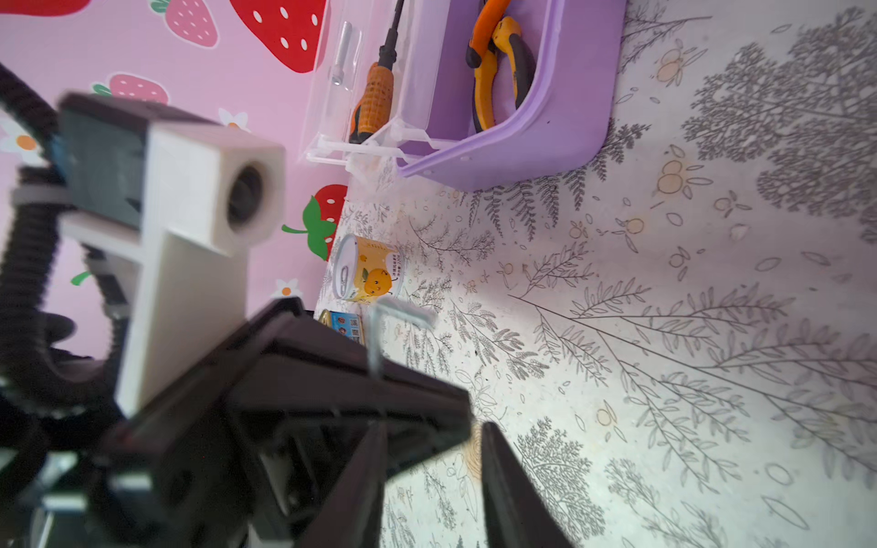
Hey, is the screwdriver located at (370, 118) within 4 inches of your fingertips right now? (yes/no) No.
